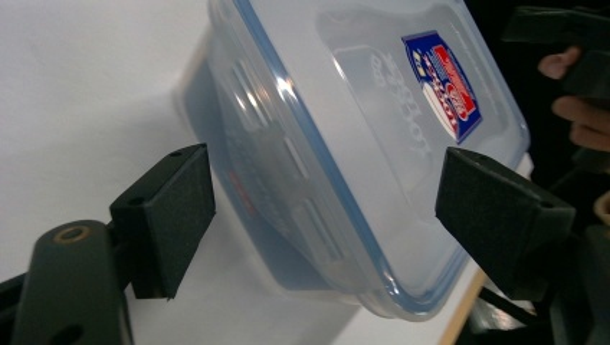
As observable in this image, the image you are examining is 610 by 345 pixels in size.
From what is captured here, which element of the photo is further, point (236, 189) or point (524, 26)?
point (524, 26)

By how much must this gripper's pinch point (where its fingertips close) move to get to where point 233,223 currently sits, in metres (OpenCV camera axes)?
(-0.036, 0.027, 0.028)

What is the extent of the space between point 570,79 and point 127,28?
231 mm

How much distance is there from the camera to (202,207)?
9.3 cm

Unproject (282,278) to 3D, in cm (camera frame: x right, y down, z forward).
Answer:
(-1.0, 4.8, 14.3)

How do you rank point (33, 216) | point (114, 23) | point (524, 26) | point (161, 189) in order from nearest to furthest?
1. point (161, 189)
2. point (33, 216)
3. point (114, 23)
4. point (524, 26)

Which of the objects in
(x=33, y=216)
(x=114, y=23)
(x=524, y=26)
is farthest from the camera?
(x=524, y=26)

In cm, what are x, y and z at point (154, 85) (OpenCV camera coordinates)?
(-6.4, -3.7, 13.1)

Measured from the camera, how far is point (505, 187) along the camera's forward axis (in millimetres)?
78

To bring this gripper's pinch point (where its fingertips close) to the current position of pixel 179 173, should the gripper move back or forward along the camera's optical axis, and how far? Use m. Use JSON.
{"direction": "back", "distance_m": 0.029}

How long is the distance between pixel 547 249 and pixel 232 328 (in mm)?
108

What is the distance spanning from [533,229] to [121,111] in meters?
0.137

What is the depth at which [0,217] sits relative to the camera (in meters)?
0.090

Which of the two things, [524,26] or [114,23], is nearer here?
[114,23]

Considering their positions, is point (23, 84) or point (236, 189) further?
point (236, 189)

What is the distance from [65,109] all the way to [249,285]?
95 millimetres

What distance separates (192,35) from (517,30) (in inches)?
9.67

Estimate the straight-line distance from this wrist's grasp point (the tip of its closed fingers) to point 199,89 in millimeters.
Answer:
73

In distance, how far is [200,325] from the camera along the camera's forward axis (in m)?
0.115

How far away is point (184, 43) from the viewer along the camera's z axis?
0.147 m

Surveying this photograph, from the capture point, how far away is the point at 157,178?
76mm

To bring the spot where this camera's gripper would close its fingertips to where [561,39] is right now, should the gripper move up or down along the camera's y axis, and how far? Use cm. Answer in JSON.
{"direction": "up", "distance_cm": 9.7}

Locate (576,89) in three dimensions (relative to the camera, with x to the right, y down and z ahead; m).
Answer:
(0.155, -0.048, 0.178)

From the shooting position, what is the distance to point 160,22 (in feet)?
0.465

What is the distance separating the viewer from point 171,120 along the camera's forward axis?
13.1cm

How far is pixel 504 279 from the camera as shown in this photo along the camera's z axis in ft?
0.255

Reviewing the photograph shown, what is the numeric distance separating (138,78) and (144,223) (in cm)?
8.7
